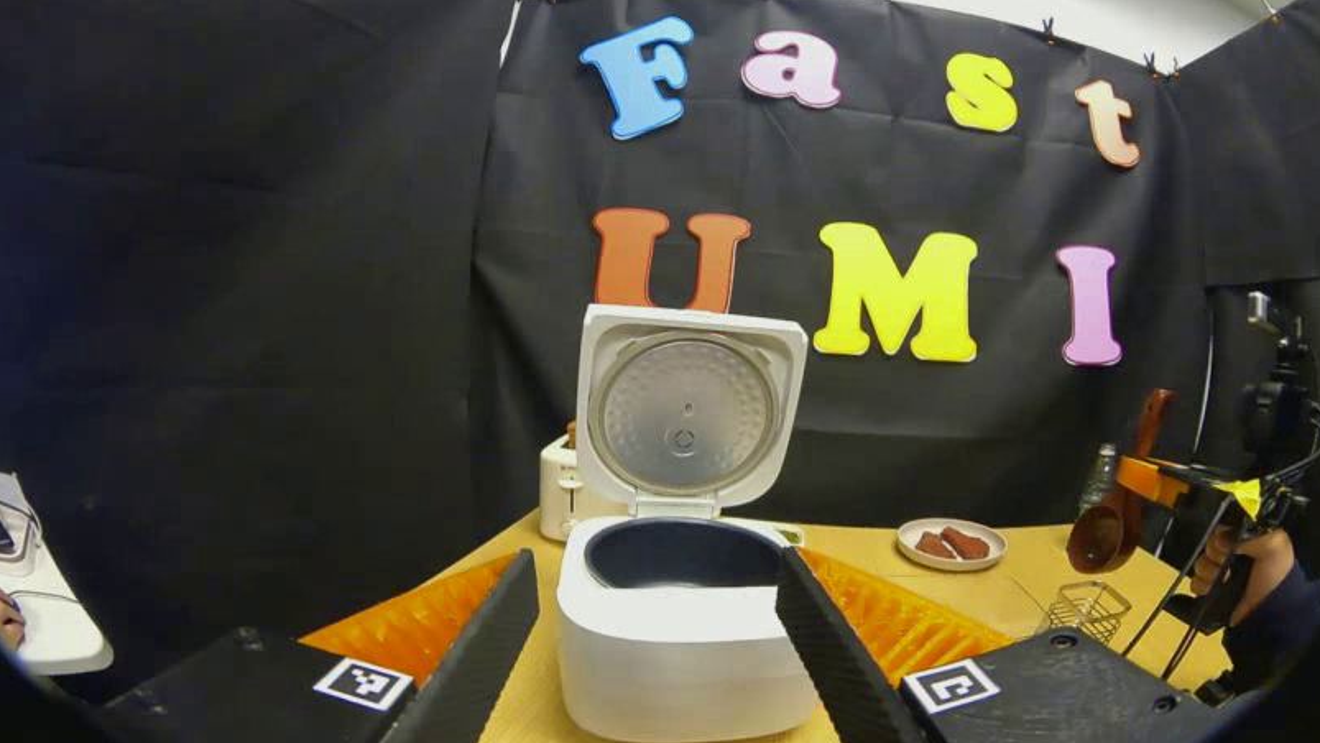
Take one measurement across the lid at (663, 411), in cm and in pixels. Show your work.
Physical size: about 21.8 cm
Opposite edges: (578, 406), (793, 420)
Apparent size = sqrt((793 - 578)^2 + (420 - 406)^2) = 215 px
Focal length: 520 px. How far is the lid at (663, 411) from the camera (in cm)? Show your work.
Depth = focal length * physical size / apparent size = 520 * 21.8 / 215 = 52.7 cm
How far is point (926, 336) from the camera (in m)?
0.970
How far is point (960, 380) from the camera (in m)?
0.946
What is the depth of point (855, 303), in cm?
99.9
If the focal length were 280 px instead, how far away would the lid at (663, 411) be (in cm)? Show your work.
Depth = focal length * physical size / apparent size = 280 * 21.8 / 215 = 28.4 cm
